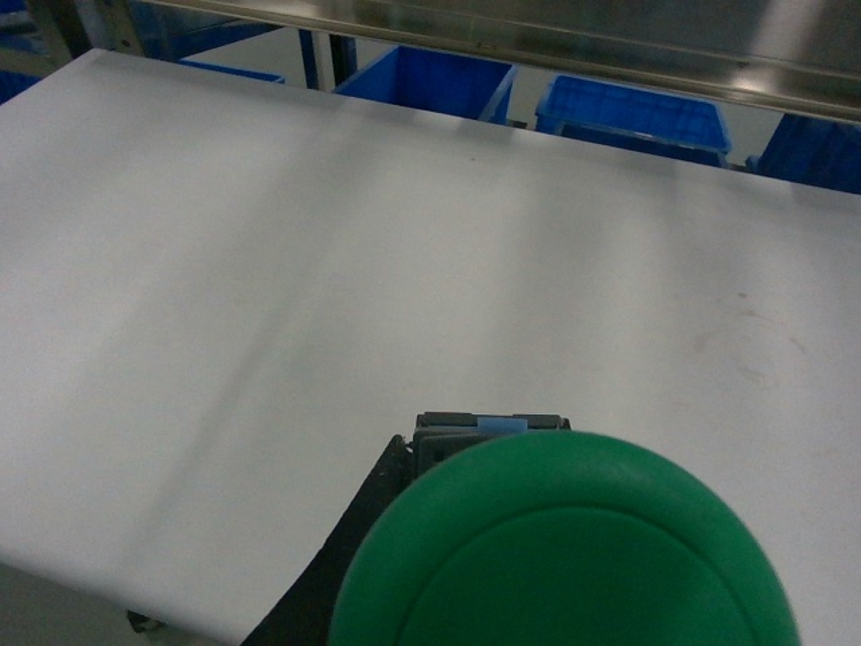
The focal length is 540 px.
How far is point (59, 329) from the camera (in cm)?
36.8
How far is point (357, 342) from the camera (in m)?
0.368
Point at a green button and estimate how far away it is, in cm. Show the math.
Position in the image: (565, 552)
Endpoints: (365, 538), (755, 538)
Apparent size = 755 - 365 = 390 px
Real size ≈ 5.0 cm
Distance from the camera = focal length · real size / apparent size = 540 · 5.0 / 390 = 6.9 cm
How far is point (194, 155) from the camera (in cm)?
50.8
